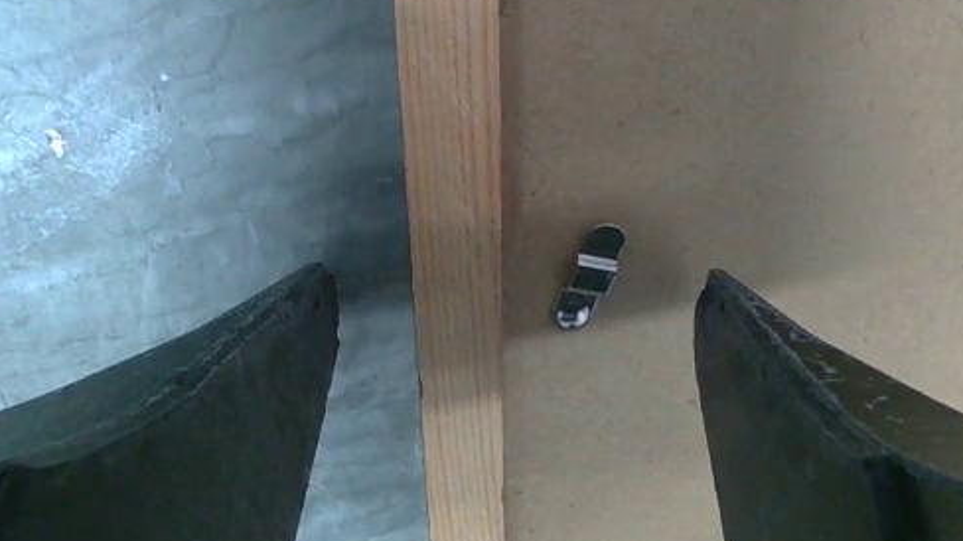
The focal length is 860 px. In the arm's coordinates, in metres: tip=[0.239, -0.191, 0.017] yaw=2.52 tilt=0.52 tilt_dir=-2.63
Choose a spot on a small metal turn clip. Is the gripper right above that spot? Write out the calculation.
Small metal turn clip: at (604, 239)
Where the gripper would land: (511, 275)
Offset right in the image ≈ 0.017 m
Offset up in the image ≈ 0.006 m
Image right, in the arm's axes = (cos(yaw), sin(yaw)) = (cos(2.52), sin(2.52)) = (-0.813, 0.582)
Image up, in the arm's axes = (-sin(yaw), cos(yaw)) = (-0.582, -0.813)
Move = offset right · image right + offset up · image up = 0.017 · (-0.813, 0.582) + 0.006 · (-0.582, -0.813) = (-0.017, 0.005) m
Target = tip + move = (0.239, -0.191) + (-0.017, 0.005) = (0.222, -0.186) m
Distance to move = √((-0.017)² + 0.005²) = 0.018 m
Lined up (within 0.02 m)? 0.018 < 0.02, so yes
